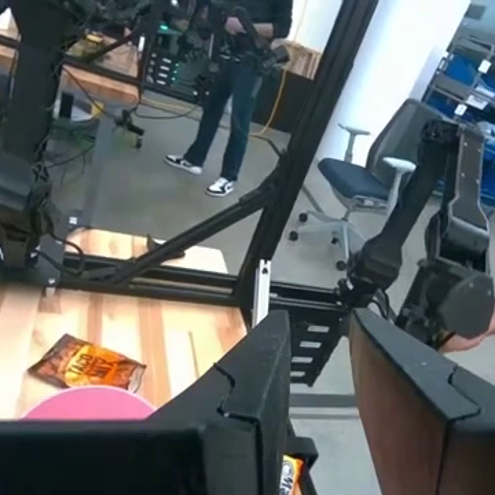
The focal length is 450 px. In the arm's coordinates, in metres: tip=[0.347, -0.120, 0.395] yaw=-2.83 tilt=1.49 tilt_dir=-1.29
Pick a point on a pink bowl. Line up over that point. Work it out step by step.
Pink bowl: pixel (99, 403)
Where the gripper would land: below the picture
Offset right in the picture ≈ -0.101 m
Offset up in the picture ≈ 0.267 m
Picture right, in the arm's axes = (cos(yaw), sin(yaw)) = (cos(-2.83), sin(-2.83)) = (-0.952, -0.307)
Picture up, in the arm's axes = (-sin(yaw), cos(yaw)) = (0.307, -0.952)
Move = offset right × picture right + offset up × picture up = -0.101 × (-0.952, -0.307) + 0.267 × (0.307, -0.952) = (0.178, -0.223) m
Target = tip + move = (0.347, -0.120) + (0.178, -0.223) = (0.525, -0.343) m
Length of the move = √(0.178² + (-0.223)²) = 0.285 m
Already lined up (within 0.02 m)? 0.285 ≥ 0.02, so no
